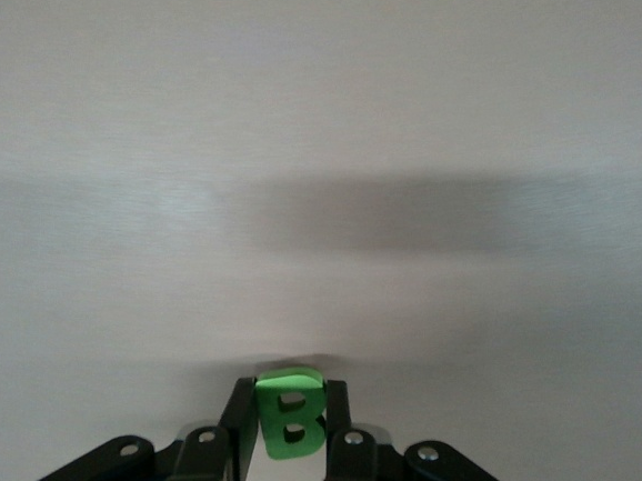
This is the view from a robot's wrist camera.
Query: What is the direct line distance between the spot at pixel 159,33 and the spot at pixel 638,134? (in millimeters) A rough figure will do. Number only.
Result: 183
Query: Is the spot at pixel 291,109 nearer than 310 mm to the camera or not?
Result: Yes
Query: What depth does the camera see the spot at pixel 292,54 at? (in millimeters) A rough figure will do. Number only.
Result: 162
